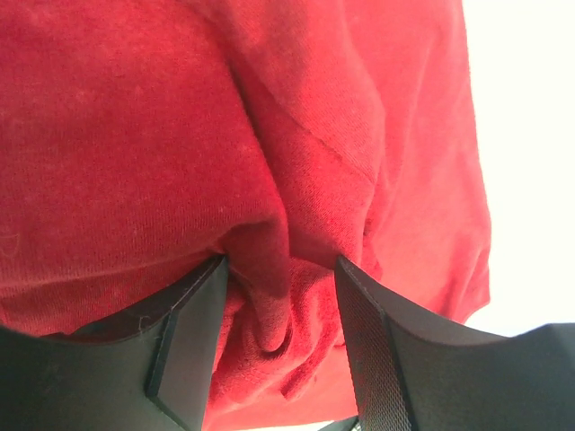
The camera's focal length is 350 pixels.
Q: So how far away from us is the spot at [84, 394] in this picture?
A: about 51 mm
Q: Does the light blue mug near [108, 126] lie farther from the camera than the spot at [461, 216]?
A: I can't spot any light blue mug.
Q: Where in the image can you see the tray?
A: This photo doesn't show any tray.
Q: Tell me how far it is between the spot at [178, 329] and the red cloth near [135, 135].
A: about 56 mm
Q: What's the range from the camera to the spot at [315, 116]?
A: about 121 mm
